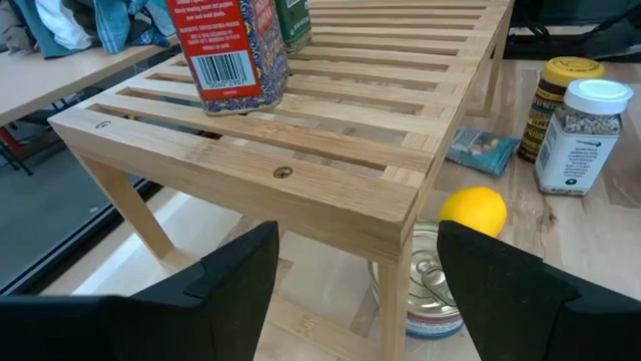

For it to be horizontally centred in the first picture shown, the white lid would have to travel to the left.
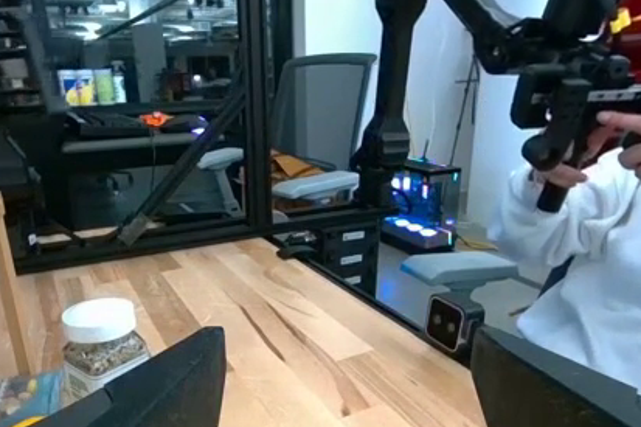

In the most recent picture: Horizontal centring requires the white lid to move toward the right.
